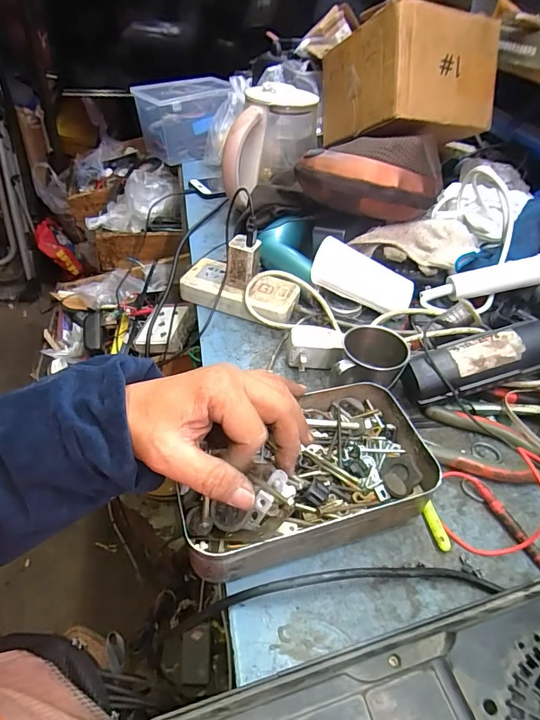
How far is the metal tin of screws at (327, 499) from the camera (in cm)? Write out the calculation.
Endpoints: (180, 519), (422, 439)
True size ≈ 21.2 cm
Apparent size = sqrt((422 - 180)^2 + (519 - 439)^2) = 255 px
Focal length ≈ 430 px
Distance = focal length * true size / apparent size = 430 * 21.2 / 255 = 35.7 cm
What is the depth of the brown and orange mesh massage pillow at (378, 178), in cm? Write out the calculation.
Endpoints: (295, 178), (441, 172)
True size ≈ 19.3 cm
Apparent size = sqrt((441 - 295)^2 + (178 - 172)^2) = 146 px
Distance = focal length * true size / apparent size = 430 * 19.3 / 146 = 56.8 cm
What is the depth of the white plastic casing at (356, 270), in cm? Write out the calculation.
Endpoints: (315, 257), (410, 304)
True size ≈ 14.0 cm
Apparent size = sqrt((410 - 315)^2 + (304 - 257)^2) = 106 px
Distance = focal length * true size / apparent size = 430 * 14.0 / 106 = 56.8 cm
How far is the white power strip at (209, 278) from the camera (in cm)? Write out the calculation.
Endpoints: (181, 276), (294, 309)
True size ≈ 15.6 cm
Apparent size = sqrt((294 - 181)^2 + (309 - 276)^2) = 118 px
Distance = focal length * true size / apparent size = 430 * 15.6 / 118 = 56.8 cm
